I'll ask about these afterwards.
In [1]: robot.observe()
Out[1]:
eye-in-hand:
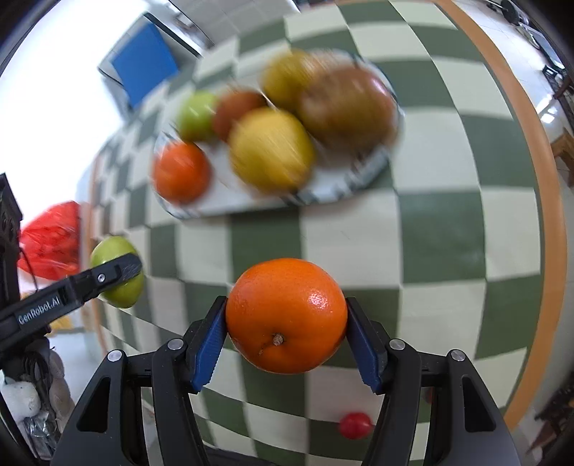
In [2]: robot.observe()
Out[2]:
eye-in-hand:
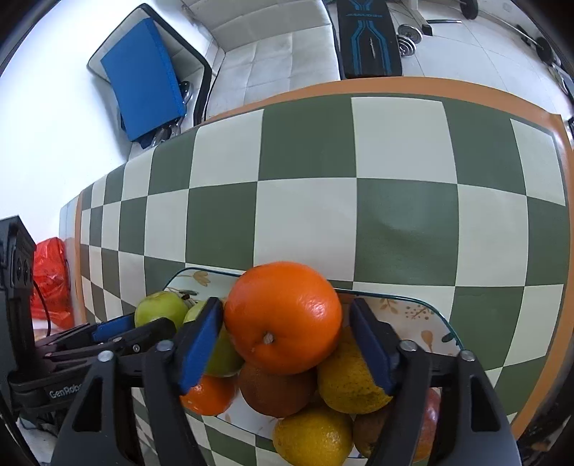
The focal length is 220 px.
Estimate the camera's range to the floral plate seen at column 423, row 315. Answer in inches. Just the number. 4.3
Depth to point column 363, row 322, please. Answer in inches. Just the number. 3.5
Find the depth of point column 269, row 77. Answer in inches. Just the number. 19.6
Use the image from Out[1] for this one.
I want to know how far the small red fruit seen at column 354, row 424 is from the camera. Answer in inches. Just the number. 5.5
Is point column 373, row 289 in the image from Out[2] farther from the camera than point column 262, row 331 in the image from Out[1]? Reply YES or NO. YES
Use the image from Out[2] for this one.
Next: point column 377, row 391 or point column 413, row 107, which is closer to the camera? point column 377, row 391
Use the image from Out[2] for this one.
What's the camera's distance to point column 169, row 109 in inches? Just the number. 22.0
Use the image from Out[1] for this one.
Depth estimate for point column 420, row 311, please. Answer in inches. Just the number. 5.4
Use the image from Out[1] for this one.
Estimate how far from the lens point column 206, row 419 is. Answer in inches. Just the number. 8.9
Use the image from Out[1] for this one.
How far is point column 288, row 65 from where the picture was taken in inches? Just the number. 4.7
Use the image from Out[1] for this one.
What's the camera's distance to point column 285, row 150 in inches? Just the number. 4.5
